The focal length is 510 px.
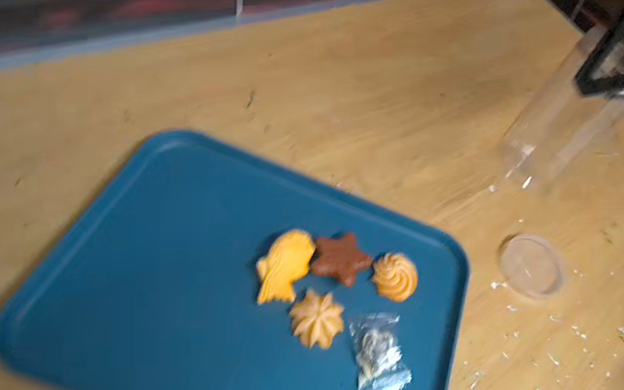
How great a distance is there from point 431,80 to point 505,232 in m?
0.21

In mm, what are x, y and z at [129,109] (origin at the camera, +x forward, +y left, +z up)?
(524, 162, 76)

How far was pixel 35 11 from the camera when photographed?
1.753 ft

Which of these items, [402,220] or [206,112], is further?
[206,112]

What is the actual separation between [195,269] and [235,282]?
32 millimetres

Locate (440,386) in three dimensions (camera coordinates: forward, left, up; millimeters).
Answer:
(397, -104, -142)

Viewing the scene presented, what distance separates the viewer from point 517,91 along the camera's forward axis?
2.076 feet

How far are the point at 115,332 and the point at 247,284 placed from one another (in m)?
0.09

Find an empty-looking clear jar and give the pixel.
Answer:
[560,132]

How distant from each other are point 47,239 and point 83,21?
23.2 centimetres

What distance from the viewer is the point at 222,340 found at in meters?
0.40

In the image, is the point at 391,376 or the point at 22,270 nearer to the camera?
the point at 391,376

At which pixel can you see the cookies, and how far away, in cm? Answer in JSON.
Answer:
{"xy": [340, 258], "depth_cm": 43.5}

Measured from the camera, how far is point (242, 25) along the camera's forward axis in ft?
2.03

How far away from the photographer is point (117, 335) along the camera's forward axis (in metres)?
0.40

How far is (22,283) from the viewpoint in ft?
1.33

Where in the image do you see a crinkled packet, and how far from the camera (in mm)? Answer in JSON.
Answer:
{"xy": [380, 358], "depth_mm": 394}

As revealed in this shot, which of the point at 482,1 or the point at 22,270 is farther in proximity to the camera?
the point at 482,1

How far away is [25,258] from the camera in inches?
16.85

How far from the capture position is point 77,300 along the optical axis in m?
0.41
